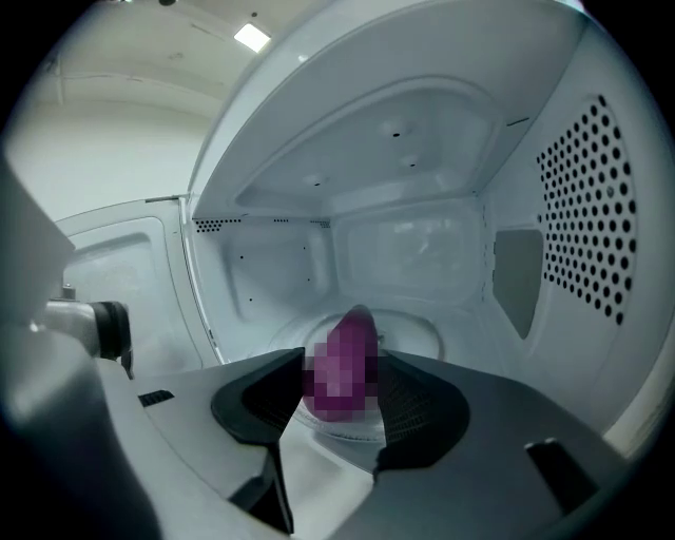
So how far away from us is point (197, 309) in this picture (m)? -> 0.153 m
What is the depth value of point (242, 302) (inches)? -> 7.7 in
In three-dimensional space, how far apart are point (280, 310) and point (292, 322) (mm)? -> 28 mm
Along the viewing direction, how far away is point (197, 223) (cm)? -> 14.5 cm
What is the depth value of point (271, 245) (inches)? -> 9.5 in
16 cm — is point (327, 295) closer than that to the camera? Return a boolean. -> false
